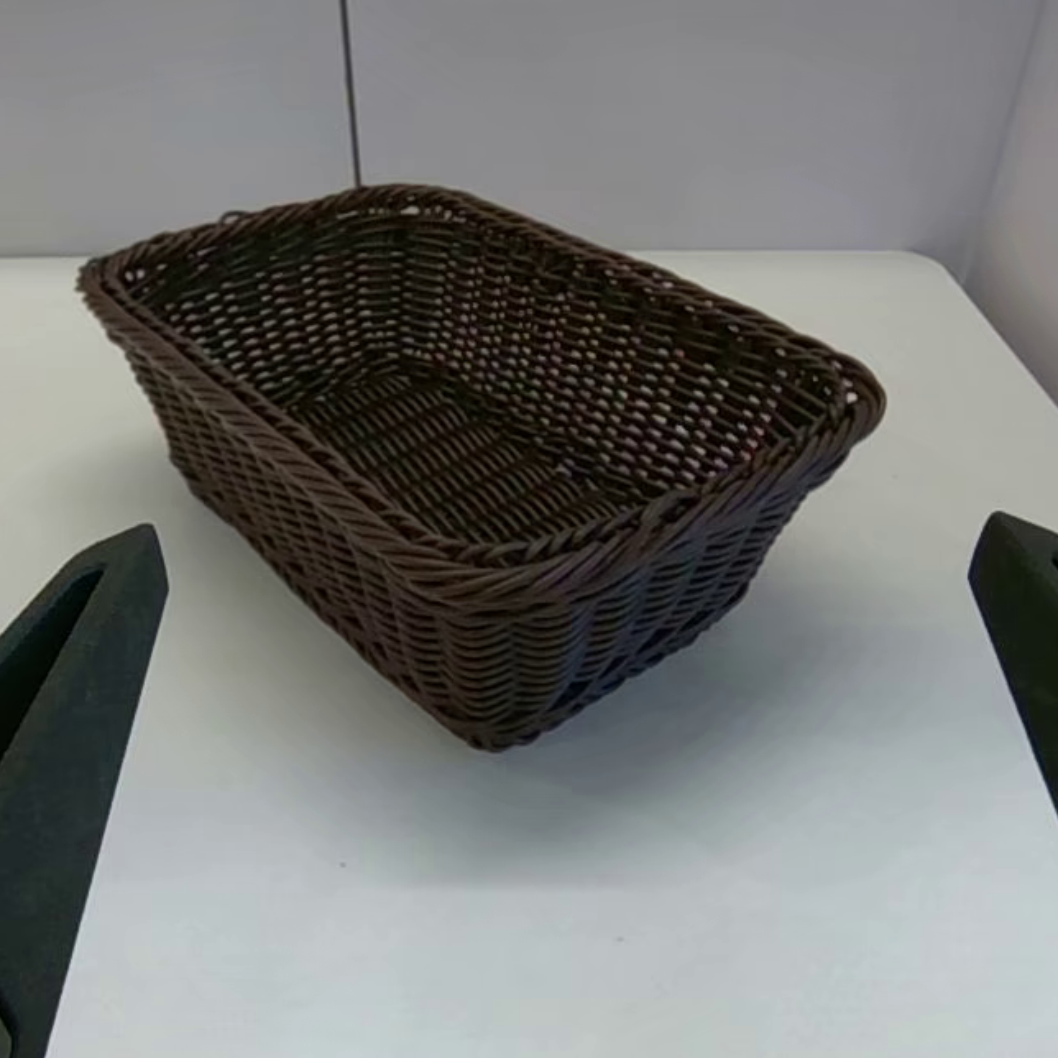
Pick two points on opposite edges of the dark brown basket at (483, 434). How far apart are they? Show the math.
Real span: about 19.4 cm
Edges: (286, 583), (576, 236)
Span in pixels = sqrt((576 - 286)^2 + (583 - 236)^2) = 452 px
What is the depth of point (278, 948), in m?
0.308
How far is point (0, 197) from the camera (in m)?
0.694
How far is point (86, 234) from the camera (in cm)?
70.9
